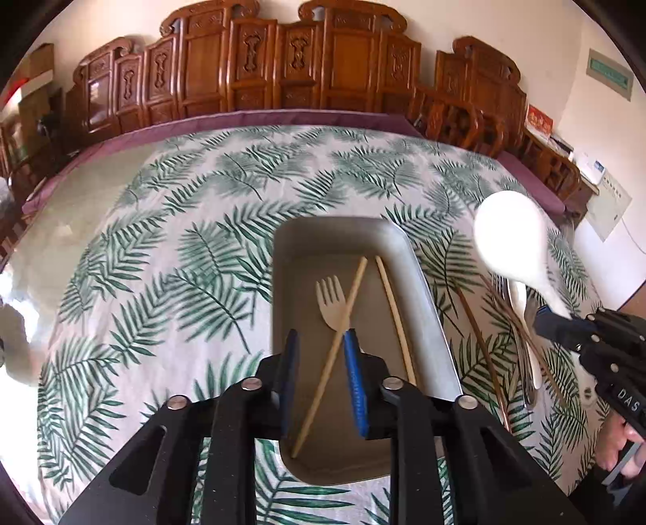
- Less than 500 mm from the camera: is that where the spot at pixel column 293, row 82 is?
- no
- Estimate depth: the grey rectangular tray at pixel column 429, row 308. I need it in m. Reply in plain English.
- The grey rectangular tray at pixel column 429, row 308 lies at roughly 0.176 m from the camera.
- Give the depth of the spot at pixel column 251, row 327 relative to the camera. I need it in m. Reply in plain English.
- From the viewpoint of this photo, the spot at pixel column 251, row 327 is 0.206 m away.
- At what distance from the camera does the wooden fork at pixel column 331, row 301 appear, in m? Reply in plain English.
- The depth of the wooden fork at pixel column 331, row 301 is 0.213 m.
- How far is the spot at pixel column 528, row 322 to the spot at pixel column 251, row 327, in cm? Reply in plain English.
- The spot at pixel column 528, row 322 and the spot at pixel column 251, row 327 sit about 32.3 cm from each other.
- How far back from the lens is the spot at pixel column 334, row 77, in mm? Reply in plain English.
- From where the picture was taken, the spot at pixel column 334, row 77 is about 871 mm away.
